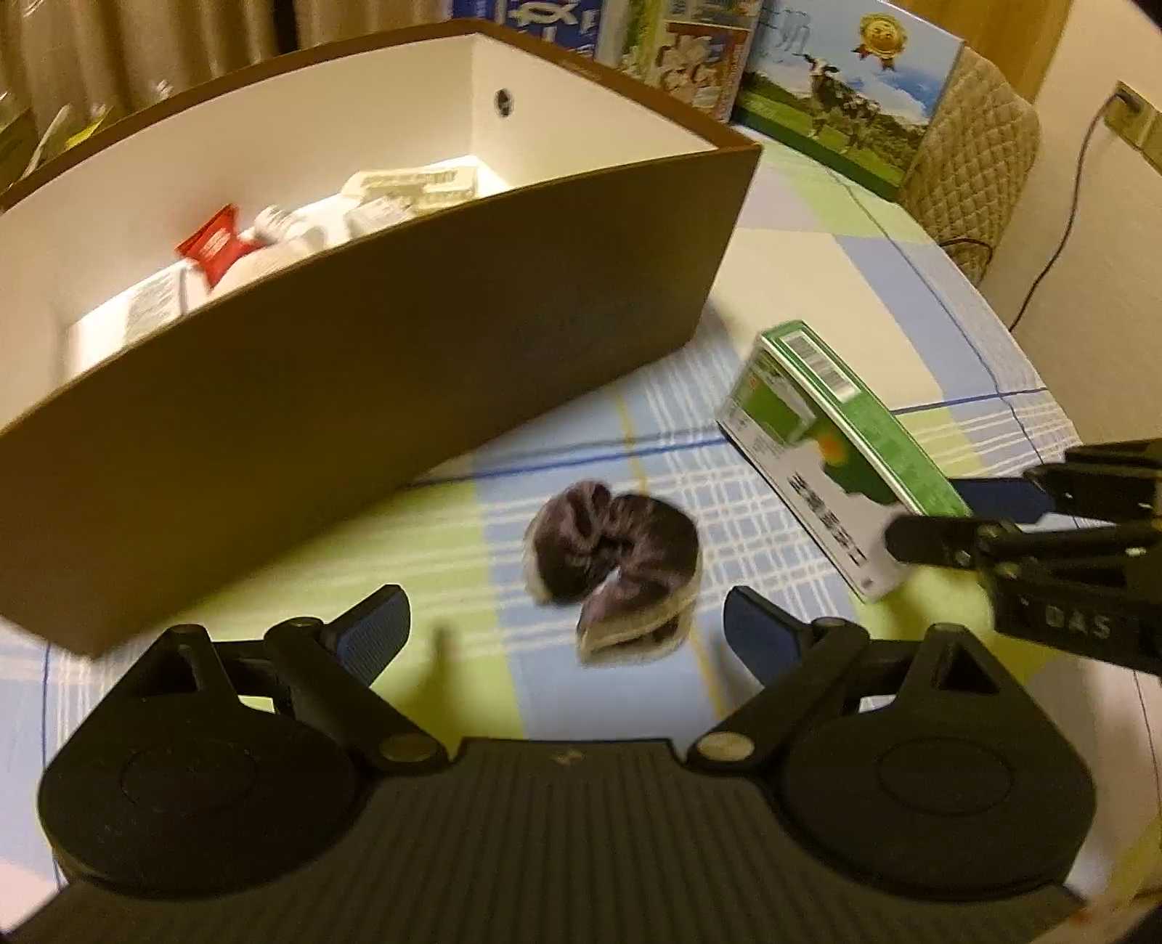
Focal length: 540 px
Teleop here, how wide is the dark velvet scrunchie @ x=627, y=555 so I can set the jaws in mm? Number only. 60
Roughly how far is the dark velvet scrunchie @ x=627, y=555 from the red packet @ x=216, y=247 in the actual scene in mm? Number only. 289
